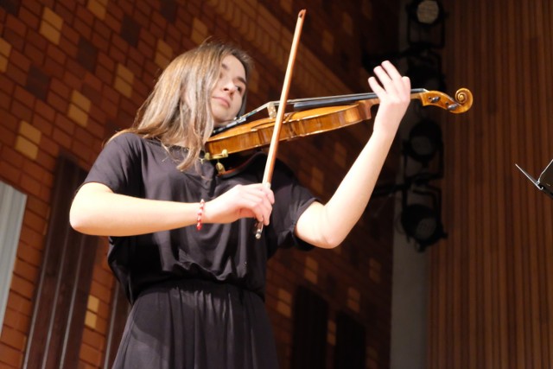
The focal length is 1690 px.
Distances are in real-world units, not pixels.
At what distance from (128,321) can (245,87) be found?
2.88ft

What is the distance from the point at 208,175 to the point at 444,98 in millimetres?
555

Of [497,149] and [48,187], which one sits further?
[497,149]

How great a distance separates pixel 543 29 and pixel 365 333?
226 centimetres

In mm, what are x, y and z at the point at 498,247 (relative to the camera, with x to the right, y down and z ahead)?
(1327, 376, 10078)

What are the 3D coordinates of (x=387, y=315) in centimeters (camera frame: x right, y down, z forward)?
(70, 82, 1058)

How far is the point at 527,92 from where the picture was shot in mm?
10498

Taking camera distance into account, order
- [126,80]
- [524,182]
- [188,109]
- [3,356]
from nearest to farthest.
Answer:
1. [188,109]
2. [3,356]
3. [126,80]
4. [524,182]

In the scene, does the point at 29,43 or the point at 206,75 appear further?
the point at 29,43

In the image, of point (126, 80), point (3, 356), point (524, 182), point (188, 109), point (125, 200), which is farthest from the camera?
point (524, 182)

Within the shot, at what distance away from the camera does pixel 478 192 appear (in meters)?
10.5

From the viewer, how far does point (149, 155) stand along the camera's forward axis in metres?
3.68

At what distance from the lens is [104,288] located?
23.3ft

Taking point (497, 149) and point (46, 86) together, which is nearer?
point (46, 86)

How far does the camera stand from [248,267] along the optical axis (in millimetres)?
3491

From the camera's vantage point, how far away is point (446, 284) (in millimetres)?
10428

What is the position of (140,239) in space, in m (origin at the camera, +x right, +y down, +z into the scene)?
(-0.28, 0.11, 3.49)

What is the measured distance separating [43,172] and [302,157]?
307 centimetres

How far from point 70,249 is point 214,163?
10.2 feet

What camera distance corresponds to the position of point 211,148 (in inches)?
150

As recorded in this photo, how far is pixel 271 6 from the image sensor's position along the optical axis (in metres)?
9.77

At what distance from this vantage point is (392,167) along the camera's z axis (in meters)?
11.2

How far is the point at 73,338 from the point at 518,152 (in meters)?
4.38
